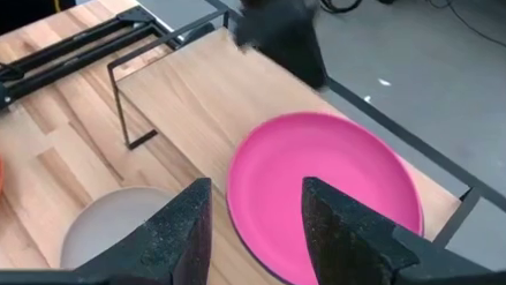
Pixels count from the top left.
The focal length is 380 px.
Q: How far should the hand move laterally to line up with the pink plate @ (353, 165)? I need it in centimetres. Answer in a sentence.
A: For the fingers to line up with the pink plate @ (353, 165), the hand should shift 13.5 cm to the right.
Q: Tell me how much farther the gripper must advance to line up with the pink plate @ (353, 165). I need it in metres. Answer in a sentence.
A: Looking down the gripper's axis, the fingertips are behind the pink plate @ (353, 165) by 0.288 m.
